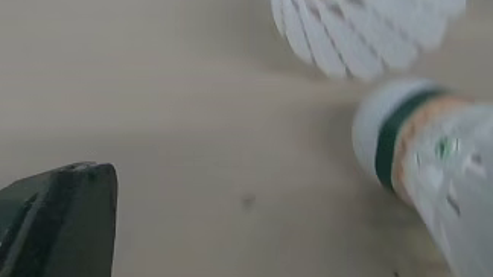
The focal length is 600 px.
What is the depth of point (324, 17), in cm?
16.1
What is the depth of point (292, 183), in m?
0.137
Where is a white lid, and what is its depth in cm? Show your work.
Location: (382, 102)
Edges: (357, 158), (410, 79)
Size in pixels = √((410 - 357)² + (158 - 79)²) = 95 px
Actual size ≈ 2.1 cm
Depth = focal length · actual size / size in pixels = 600 · 2.1 / 95 = 13.3 cm
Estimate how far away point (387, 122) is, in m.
0.127
